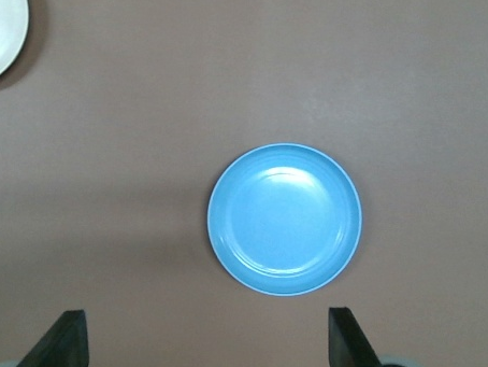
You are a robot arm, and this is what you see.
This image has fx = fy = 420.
The width across the blue plate works out to 7.8 inches.
